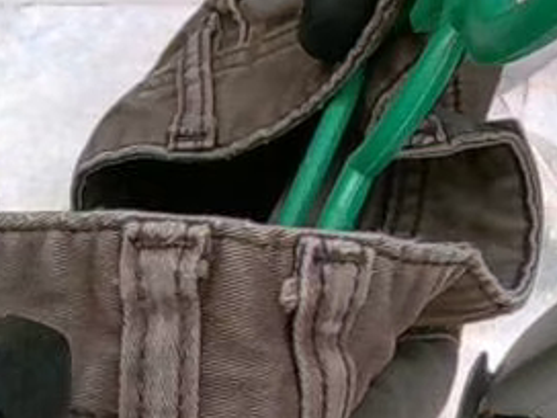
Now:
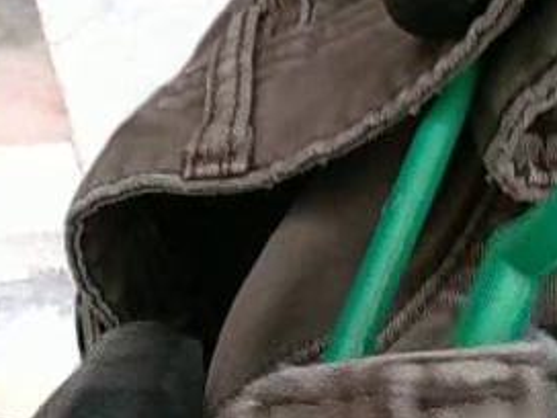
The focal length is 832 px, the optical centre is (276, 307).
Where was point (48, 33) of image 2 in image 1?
out of view
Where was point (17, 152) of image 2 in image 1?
out of view
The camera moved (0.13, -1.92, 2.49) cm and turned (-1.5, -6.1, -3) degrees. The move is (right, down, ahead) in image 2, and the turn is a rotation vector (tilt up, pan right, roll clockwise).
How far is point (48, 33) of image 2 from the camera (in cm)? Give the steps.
Match in image 1: out of view, so can't triangulate
Depth by eye ~ 95.8 cm
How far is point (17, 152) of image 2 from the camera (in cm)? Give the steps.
Match in image 1: out of view, so can't triangulate
Depth by eye ~ 89.5 cm
